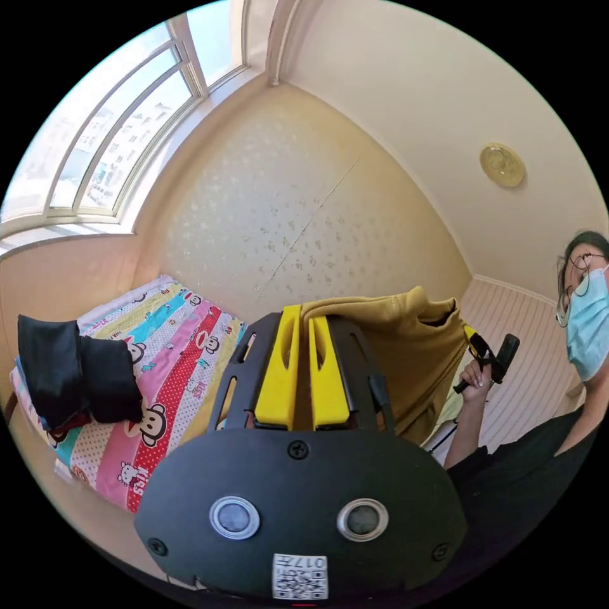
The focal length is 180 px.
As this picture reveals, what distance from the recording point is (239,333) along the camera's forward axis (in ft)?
4.930

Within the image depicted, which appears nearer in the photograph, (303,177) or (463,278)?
(303,177)

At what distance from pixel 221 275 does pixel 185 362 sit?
95.7cm

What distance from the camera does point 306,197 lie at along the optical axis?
4.826 feet

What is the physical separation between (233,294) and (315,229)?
3.351ft

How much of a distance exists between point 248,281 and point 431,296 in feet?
7.296

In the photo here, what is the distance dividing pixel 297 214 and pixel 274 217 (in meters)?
0.220

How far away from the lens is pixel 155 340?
85.6 centimetres

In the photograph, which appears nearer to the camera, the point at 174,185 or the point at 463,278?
the point at 174,185

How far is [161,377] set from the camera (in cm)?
70.9

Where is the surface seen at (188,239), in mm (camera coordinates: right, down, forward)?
(-1159, -689, 1412)

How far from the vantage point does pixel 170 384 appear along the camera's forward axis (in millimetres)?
719

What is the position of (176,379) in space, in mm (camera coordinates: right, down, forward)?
(-718, 370, 778)

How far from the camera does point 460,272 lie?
2.033 meters

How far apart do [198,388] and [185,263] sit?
1.258 metres

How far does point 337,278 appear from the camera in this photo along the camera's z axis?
1.809m

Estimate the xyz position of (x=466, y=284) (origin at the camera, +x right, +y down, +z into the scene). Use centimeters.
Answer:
(248.7, -41.7, 213.3)

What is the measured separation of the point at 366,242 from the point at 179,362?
1892 mm

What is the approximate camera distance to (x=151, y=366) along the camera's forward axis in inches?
27.93

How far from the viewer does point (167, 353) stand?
0.860 meters
